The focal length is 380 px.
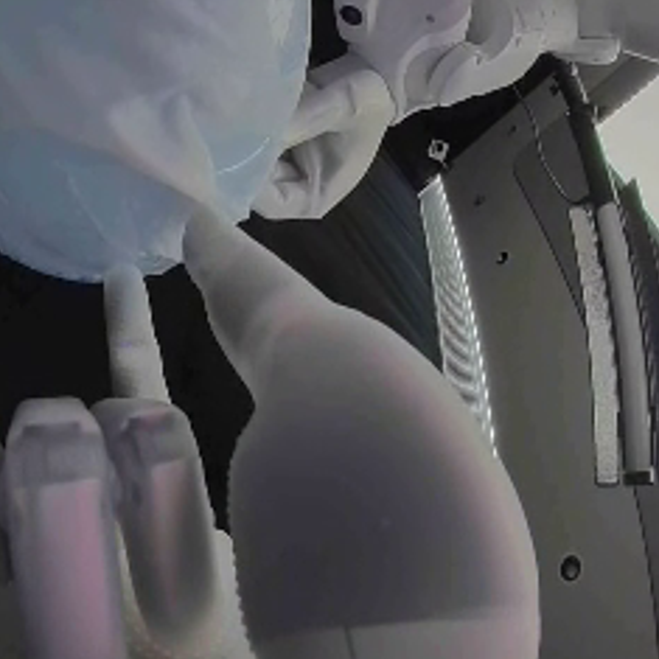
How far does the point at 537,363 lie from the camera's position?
1.602 meters

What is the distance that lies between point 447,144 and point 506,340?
1.292m

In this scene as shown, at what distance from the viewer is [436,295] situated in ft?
7.184

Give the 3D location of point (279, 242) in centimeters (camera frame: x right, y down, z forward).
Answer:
(-15.0, -21.5, 115.1)

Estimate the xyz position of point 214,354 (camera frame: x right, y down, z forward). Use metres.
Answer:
(-0.260, 0.046, 0.827)

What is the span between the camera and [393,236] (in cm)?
196.2

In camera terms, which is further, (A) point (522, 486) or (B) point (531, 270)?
(B) point (531, 270)

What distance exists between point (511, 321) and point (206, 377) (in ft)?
5.024

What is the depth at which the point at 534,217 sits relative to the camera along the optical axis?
1922 millimetres

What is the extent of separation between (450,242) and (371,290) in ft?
3.216

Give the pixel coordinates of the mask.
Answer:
(96, 4)

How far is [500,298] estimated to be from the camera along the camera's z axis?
188.2cm

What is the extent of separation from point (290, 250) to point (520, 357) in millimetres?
1152

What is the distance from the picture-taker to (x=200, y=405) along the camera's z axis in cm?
76.1

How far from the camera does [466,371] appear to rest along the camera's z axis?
1.845m

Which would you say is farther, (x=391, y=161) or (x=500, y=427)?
(x=391, y=161)

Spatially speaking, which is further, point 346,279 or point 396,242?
point 396,242

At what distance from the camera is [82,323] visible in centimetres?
59.2
